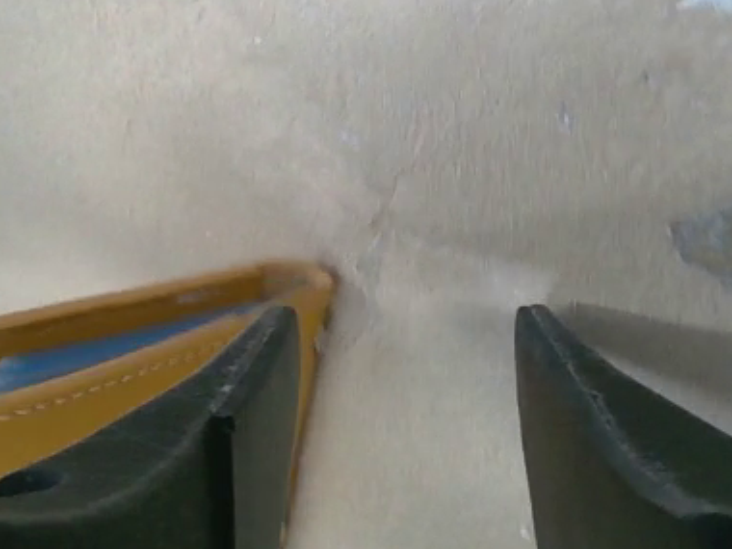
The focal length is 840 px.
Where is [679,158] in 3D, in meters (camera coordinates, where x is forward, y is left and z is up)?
(0.125, -0.048, 0.018)

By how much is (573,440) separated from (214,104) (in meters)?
0.117

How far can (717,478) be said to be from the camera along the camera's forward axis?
0.236 ft

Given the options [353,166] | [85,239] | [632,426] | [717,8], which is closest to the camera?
[632,426]

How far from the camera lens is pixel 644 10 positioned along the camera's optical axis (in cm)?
11.9

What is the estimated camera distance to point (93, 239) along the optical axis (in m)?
0.233

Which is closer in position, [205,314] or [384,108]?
[384,108]

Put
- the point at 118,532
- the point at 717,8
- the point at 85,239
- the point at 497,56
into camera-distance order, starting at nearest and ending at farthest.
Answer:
the point at 118,532 < the point at 717,8 < the point at 497,56 < the point at 85,239

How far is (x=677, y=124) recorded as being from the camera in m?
0.123

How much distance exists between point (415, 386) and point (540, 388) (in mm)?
62

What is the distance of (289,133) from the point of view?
172 mm

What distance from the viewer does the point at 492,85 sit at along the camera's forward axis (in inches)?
5.48

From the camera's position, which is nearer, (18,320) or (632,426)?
(632,426)

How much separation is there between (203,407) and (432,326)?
0.080m

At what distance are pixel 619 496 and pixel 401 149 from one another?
94 mm

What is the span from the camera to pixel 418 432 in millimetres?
185

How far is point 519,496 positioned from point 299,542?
8.1cm

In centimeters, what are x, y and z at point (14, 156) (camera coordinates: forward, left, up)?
(24.0, 9.9, 3.3)

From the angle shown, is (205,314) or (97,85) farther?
(97,85)

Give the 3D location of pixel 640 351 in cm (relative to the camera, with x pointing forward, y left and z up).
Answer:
(14.3, -4.8, -1.3)

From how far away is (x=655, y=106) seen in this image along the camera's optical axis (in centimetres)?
12.4

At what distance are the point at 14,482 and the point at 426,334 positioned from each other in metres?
0.105

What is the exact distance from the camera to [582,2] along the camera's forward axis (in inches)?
4.88
